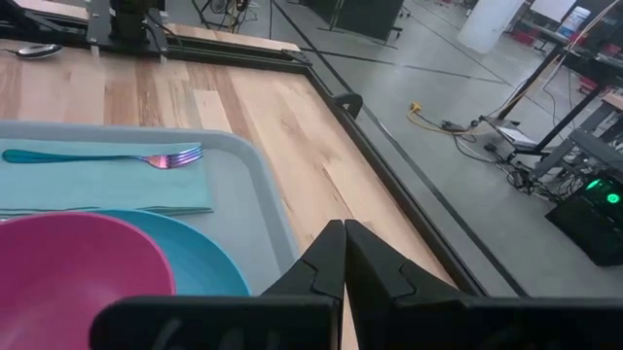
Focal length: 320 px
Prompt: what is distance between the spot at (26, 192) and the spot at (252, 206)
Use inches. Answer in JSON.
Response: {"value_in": 9.2}

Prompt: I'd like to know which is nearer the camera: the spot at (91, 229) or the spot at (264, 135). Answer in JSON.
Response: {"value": "spot at (91, 229)"}

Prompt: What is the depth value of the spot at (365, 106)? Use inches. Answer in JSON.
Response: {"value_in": 113.9}

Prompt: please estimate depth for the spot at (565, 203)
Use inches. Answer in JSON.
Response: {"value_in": 95.0}

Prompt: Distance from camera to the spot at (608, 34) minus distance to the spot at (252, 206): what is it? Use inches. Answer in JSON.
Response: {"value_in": 75.2}

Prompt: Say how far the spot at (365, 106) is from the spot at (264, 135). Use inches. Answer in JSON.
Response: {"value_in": 98.3}

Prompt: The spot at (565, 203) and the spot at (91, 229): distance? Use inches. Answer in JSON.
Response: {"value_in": 119.6}

